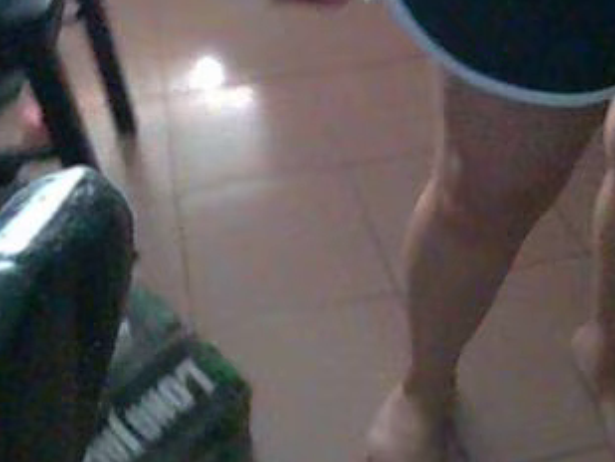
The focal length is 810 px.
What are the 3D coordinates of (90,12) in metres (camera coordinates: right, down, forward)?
(-0.310, -0.311, 1.132)

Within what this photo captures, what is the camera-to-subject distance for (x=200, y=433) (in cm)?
78.5

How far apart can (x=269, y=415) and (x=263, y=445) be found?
0.035 meters

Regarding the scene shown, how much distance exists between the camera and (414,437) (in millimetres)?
840

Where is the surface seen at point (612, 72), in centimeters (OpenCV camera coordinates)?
(17.9, -9.3, 46.4)

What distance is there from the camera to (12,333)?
6.7 cm

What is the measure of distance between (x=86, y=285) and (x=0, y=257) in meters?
0.013

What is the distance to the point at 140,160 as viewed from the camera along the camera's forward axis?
1.223m

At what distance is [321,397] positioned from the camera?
922mm

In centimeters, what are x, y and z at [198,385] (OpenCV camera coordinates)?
(-10.7, 14.9, 79.8)

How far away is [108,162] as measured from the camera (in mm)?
1226

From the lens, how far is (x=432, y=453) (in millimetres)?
839

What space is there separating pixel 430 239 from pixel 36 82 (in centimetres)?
46.3

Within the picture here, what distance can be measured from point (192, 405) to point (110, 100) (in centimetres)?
60.9

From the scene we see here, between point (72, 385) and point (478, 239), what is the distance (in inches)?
22.65

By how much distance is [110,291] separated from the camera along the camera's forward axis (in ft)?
0.306

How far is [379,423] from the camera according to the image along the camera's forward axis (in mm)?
869
